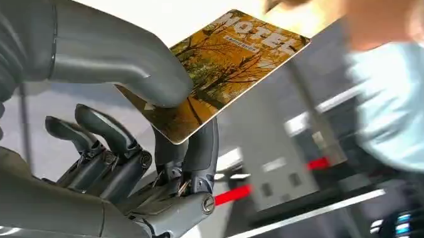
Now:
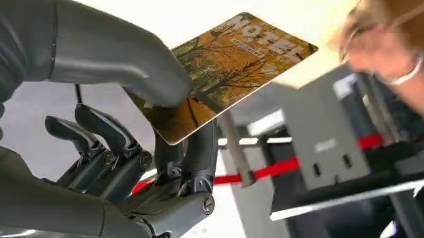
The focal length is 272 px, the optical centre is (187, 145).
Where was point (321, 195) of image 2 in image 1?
[272, 216]
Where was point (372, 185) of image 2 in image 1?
[319, 202]
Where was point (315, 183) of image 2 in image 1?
[266, 204]
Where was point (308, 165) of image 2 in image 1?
[259, 185]
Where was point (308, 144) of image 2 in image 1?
[258, 164]
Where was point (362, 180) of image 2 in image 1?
[310, 198]
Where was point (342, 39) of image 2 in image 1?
hidden
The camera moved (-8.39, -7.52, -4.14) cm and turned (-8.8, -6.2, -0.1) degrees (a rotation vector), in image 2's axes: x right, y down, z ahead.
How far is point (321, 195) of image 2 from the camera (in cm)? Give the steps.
In image 1: (272, 216)
Lens distortion: small
Corrected for the turn = (272, 216) rotated by (8.8, 6.2, 0.1) degrees = (303, 175)
Parallax in y = 175 − 195 = -20 px
Pixels from centre = 175 − 145 = 30 px
Depth = (focal length × move down − pixels from centre × move ahead) ÷ parallax = (272 × (-7.52) − 30 × (-4.14)) ÷ (-20) = (-2045.44 − (-124.2)) ÷ (-20) = -1921.24 ÷ (-20) = 96.1 cm
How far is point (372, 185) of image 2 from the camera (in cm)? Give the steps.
In image 1: (319, 202)
Lens distortion: small
Corrected for the turn = (319, 202) rotated by (8.8, 6.2, 0.1) degrees = (354, 162)
Parallax in y = 162 − 185 = -23 px
Pixels from centre = 162 − 145 = 17 px
Depth = (focal length × move down − pixels from centre × move ahead) ÷ parallax = (272 × (-7.52) − 17 × (-4.14)) ÷ (-23) = (-2045.44 − (-70.38)) ÷ (-23) = -1975.06 ÷ (-23) = 85.9 cm
